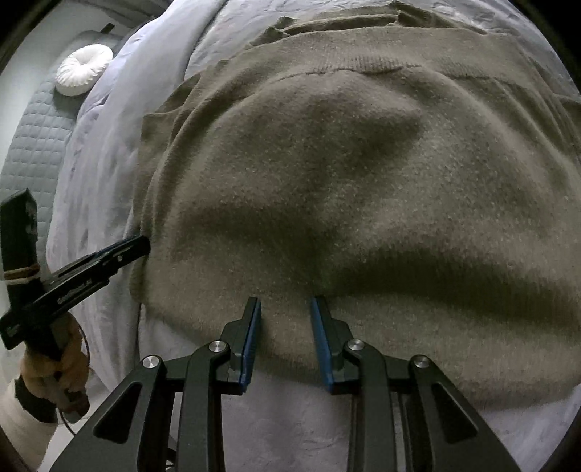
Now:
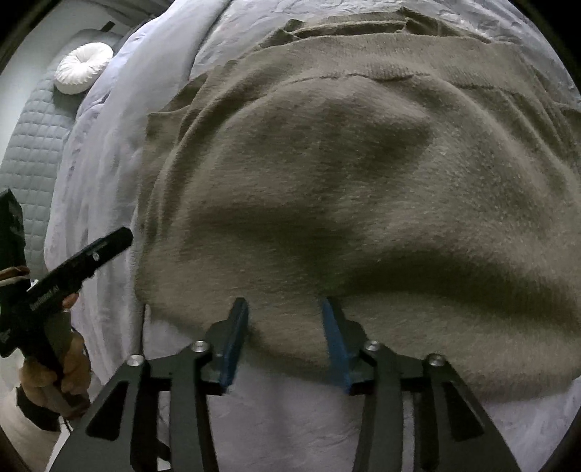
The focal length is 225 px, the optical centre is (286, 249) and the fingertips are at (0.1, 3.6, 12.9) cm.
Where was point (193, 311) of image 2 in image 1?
[185, 311]
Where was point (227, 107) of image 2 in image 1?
[216, 107]
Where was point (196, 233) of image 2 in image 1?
[187, 233]
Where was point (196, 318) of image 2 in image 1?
[188, 319]
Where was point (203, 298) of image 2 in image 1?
[195, 298]
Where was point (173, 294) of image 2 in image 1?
[167, 294]
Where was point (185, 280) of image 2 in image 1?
[178, 280]
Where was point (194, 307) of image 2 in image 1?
[186, 307]
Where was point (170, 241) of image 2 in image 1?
[163, 242]
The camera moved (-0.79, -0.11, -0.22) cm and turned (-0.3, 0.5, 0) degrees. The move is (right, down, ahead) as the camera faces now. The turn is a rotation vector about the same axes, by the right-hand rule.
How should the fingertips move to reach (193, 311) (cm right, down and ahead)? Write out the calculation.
Match in image 1: (185, 311)
Lens distortion: too large to triangulate
Depth by eye ≈ 14.1 cm
Right of the camera ≈ -6.4 cm
Down from the camera ≈ 4.3 cm
Offset = (right, down, depth) - fingertips = (-6.4, 4.3, 14.1) - (0.1, 3.6, 12.9) = (-6.5, 0.7, 1.2) cm
Would the fingertips close on that exact spot? no
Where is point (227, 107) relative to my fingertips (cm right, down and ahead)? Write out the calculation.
Match in image 1: (216, 107)
Lens distortion: too large to triangulate
Depth by eye ≈ 14.8 cm
Right of the camera ≈ -4.7 cm
Down from the camera ≈ -11.3 cm
Offset = (right, down, depth) - fingertips = (-4.7, -11.3, 14.8) - (0.1, 3.6, 12.9) = (-4.8, -14.9, 1.9) cm
Would the fingertips close on that exact spot? no
